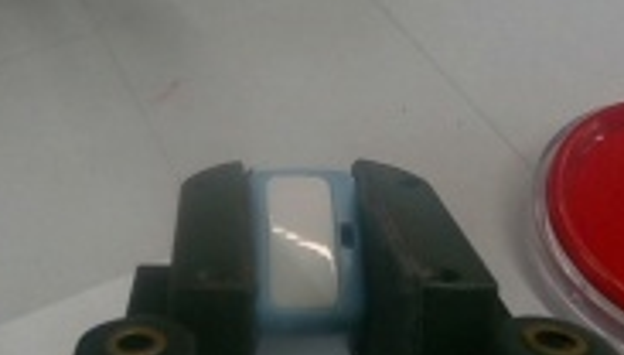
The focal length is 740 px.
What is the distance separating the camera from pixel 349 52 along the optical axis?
0.813 feet

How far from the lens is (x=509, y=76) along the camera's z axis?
0.242m

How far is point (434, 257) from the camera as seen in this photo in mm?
71

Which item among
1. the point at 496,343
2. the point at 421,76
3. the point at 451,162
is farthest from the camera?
the point at 421,76

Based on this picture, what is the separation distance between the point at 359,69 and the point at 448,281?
180 millimetres

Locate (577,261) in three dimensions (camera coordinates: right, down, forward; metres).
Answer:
(0.063, 0.020, 0.184)

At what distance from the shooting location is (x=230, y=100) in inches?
9.17

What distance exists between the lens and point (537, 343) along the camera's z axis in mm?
66

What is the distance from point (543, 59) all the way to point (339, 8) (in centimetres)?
7.0

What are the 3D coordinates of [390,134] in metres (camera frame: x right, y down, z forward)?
(0.023, -0.013, 0.225)

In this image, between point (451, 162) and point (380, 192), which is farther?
point (451, 162)

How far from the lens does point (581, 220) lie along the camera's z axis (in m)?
0.191

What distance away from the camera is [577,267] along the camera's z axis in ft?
0.605

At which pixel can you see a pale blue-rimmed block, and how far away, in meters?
(301,271), 0.079 meters

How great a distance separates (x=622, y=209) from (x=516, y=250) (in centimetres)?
2.7

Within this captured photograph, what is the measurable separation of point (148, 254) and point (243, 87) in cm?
6.8

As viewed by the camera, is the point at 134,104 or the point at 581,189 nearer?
the point at 581,189

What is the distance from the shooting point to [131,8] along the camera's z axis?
0.261m
